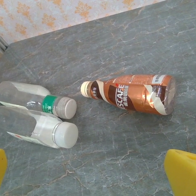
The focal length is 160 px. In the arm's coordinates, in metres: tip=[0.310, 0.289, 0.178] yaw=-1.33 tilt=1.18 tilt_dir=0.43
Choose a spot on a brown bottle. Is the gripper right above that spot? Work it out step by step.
Brown bottle: pixel (136, 94)
Where the gripper would land: (136, 194)
Error right in the image ≈ 0.034 m
Error up in the image ≈ 0.117 m
Image right, in the arm's axes = (cos(yaw), sin(yaw)) = (cos(-1.33), sin(-1.33)) = (0.238, -0.971)
Image up, in the arm's axes = (-sin(yaw), cos(yaw)) = (0.971, 0.238)
Move = error right × image right + error up × image up = 0.034 × (0.238, -0.971) + 0.117 × (0.971, 0.238) = (0.122, -0.005) m
New position = tip + move = (0.310, 0.289) + (0.122, -0.005) = (0.432, 0.284) m
Length of the move = √(0.122² + (-0.005)²) = 0.122 m
Lined up (within 0.02 m)? 0.122 ≥ 0.02, so no
